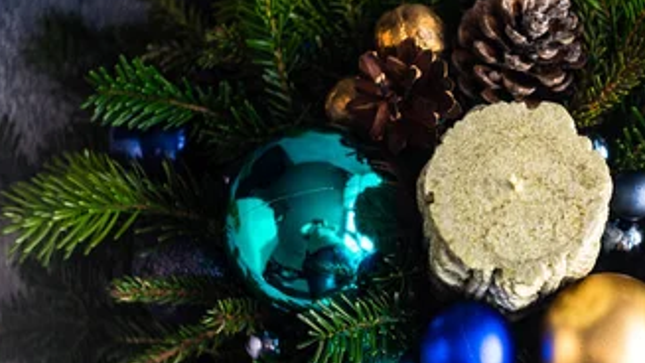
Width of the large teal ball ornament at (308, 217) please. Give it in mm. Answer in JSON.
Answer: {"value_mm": 75}
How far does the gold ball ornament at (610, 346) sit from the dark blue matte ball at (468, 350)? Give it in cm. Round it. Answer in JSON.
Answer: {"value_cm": 6}
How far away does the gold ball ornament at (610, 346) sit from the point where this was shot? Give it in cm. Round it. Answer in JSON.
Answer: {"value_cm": 66}
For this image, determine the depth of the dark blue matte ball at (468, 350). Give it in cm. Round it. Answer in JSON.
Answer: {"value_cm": 66}
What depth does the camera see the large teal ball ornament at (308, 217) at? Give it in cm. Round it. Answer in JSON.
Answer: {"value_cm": 66}
